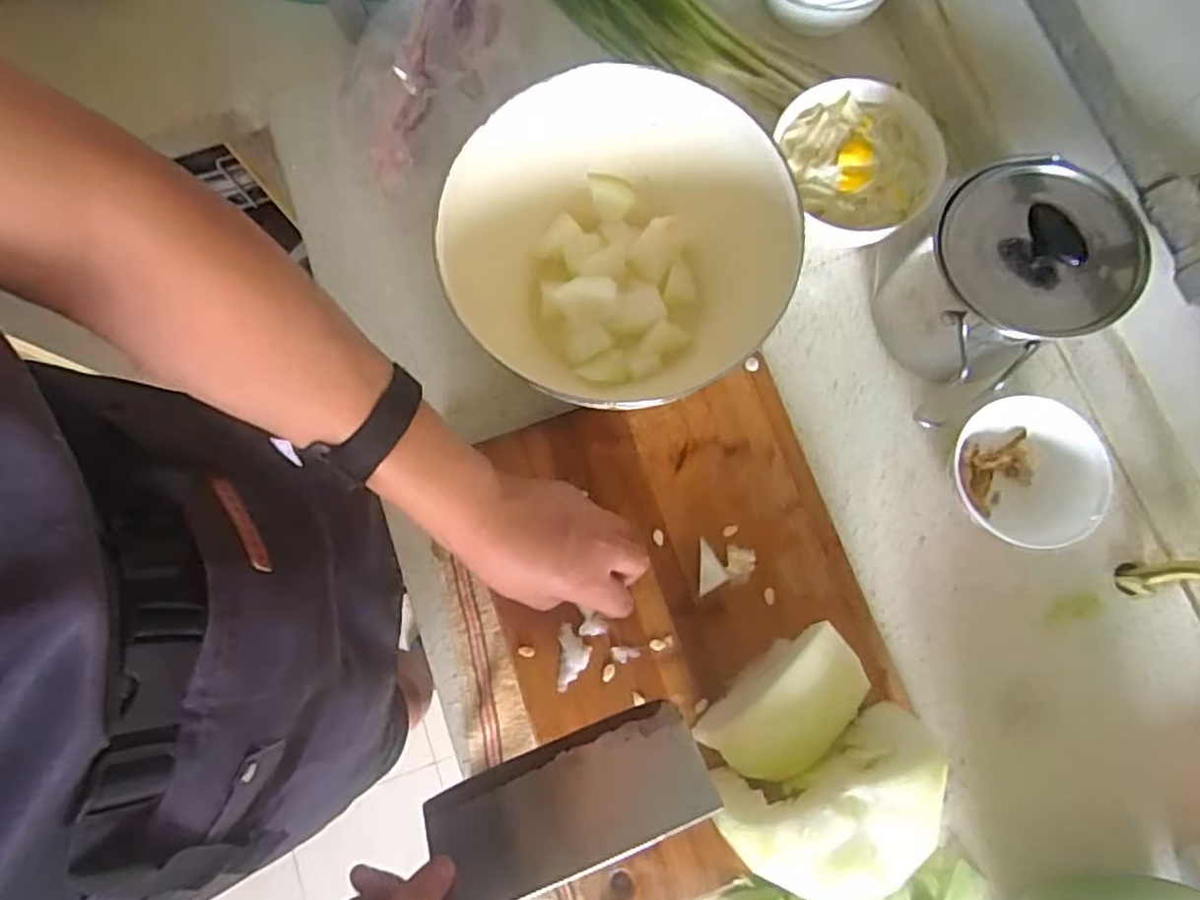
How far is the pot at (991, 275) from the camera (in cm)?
52.7
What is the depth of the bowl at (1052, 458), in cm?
53.1
